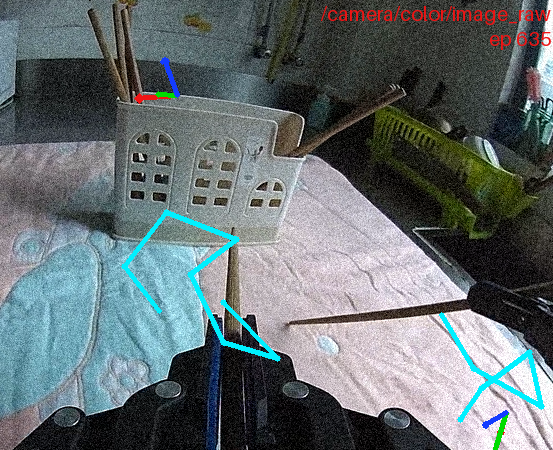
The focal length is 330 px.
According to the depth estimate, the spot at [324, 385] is 23.8 centimeters from the camera.
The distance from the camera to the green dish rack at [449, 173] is 67.0 centimeters.
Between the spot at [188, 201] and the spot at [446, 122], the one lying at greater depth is the spot at [446, 122].
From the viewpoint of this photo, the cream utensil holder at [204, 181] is 30.9 centimeters away.
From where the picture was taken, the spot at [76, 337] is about 20.2 centimeters away.
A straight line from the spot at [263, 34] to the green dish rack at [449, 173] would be 78.3 centimeters long.
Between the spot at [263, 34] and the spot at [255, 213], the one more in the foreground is the spot at [255, 213].
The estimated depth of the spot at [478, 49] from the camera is 82.5 centimeters.
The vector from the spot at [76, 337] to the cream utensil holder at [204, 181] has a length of 18.3 centimeters.
